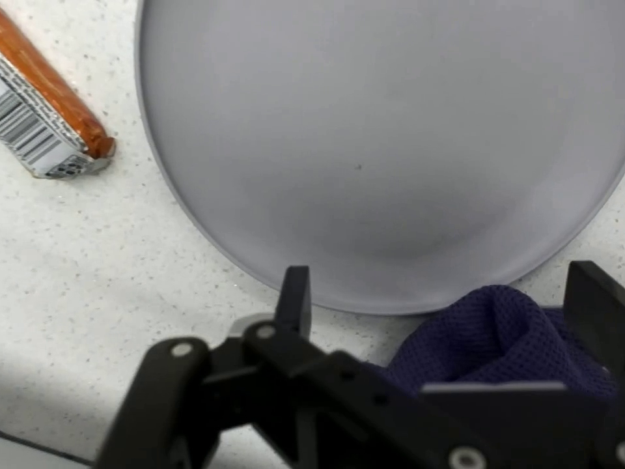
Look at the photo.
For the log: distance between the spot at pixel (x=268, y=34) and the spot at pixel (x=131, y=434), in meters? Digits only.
0.209
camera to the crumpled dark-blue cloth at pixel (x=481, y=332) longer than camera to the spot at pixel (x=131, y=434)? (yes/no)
yes
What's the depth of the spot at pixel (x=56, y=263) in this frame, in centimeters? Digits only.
31.3
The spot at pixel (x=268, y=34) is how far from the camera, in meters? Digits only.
0.243
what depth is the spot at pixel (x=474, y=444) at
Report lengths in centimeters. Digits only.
6.9
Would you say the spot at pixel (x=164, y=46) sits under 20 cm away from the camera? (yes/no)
no
